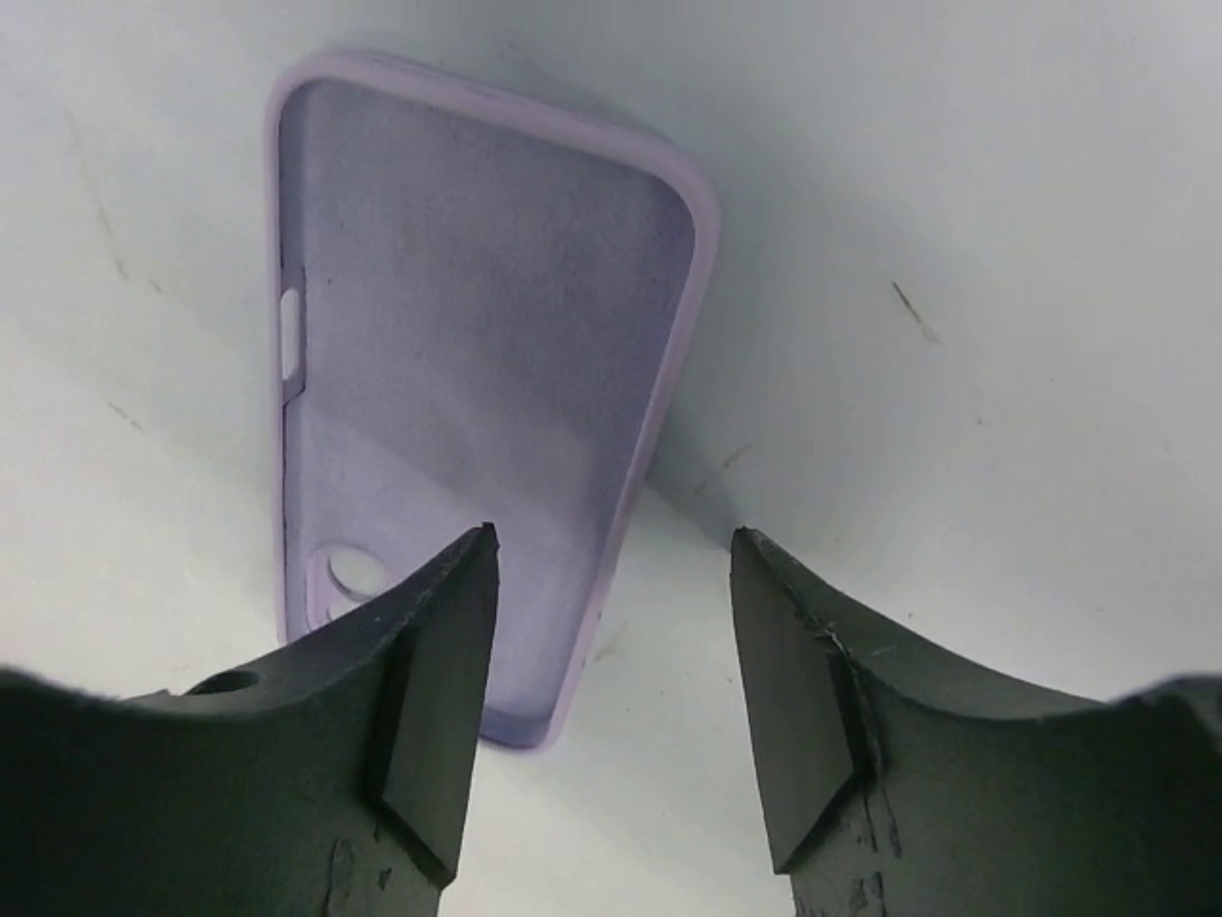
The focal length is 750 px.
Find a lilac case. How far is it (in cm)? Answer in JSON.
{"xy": [493, 256], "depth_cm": 13.1}
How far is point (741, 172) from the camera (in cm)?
11.4
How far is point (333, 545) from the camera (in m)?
0.178
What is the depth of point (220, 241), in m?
0.143
